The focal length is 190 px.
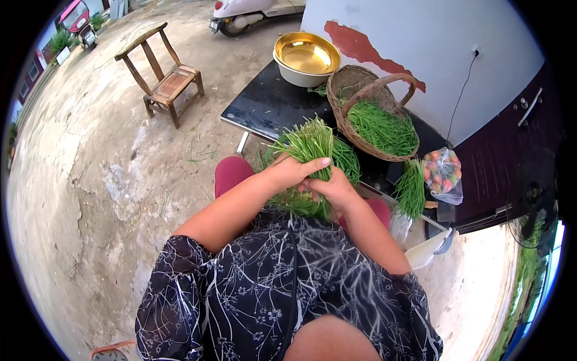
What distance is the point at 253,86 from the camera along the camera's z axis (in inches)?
29.70

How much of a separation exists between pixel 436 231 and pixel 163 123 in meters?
2.195

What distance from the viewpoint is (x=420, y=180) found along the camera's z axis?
637 mm

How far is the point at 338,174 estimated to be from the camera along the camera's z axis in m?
0.356

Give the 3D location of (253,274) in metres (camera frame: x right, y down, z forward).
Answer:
(-0.042, 0.118, 0.203)

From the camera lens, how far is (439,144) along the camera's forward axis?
1.016 metres

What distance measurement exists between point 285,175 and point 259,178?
0.151ft

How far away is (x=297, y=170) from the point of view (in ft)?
1.056

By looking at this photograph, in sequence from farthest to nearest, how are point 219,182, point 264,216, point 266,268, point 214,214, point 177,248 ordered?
point 219,182
point 264,216
point 214,214
point 177,248
point 266,268

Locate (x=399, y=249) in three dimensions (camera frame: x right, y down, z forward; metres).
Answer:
(0.225, 0.143, 0.302)

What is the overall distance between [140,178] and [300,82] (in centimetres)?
117.9

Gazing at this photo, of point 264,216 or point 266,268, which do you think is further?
point 264,216

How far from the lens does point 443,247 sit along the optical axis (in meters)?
1.013

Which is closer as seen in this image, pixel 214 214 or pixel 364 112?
pixel 214 214

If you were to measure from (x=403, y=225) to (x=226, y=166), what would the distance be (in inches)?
38.67

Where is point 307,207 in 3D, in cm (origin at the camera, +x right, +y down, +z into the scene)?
(4.6, 6.7, 41.9)

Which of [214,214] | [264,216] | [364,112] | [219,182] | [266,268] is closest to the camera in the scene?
[266,268]

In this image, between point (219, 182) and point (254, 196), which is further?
point (219, 182)

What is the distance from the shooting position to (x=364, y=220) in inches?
12.94

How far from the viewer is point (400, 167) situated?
2.328ft

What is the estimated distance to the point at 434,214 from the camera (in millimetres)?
730

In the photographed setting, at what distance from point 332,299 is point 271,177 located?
0.215m

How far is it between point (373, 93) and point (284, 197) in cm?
71.6
